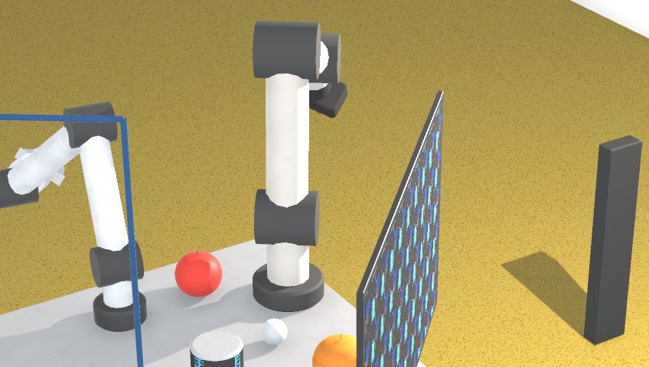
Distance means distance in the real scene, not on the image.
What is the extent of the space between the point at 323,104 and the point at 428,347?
1.412 m

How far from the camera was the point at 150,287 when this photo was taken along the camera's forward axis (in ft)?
8.421

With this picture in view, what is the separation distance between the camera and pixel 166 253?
455.9 centimetres

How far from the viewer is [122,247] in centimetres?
241.6

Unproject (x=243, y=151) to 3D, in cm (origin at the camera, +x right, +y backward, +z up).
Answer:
(-26.1, -514.9, 10.3)

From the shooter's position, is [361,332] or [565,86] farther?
[565,86]

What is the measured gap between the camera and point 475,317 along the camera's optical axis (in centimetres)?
424.1

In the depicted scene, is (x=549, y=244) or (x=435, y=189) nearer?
(x=435, y=189)

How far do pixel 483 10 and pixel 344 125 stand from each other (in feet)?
3.940

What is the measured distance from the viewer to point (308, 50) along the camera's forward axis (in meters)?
2.350

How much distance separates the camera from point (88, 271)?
447.2 cm

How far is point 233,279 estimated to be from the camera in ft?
8.487

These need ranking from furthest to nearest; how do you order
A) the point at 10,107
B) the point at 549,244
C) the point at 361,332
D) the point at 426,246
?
the point at 10,107 → the point at 549,244 → the point at 426,246 → the point at 361,332

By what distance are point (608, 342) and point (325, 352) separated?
2.008 m

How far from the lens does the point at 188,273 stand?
2.499 metres

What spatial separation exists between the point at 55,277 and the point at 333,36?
1.960m

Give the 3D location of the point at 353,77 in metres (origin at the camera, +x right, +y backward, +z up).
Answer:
(0.103, -5.683, 0.379)
